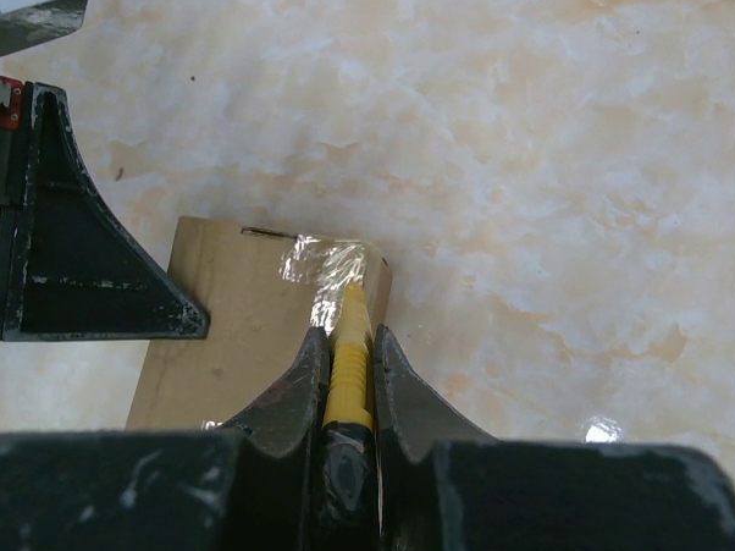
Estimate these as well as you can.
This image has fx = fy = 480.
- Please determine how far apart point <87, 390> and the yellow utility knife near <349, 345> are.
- 25.2 centimetres
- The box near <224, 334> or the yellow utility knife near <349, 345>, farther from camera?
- The box
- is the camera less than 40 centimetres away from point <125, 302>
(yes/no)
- Yes
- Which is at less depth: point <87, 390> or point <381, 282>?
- Point <381, 282>
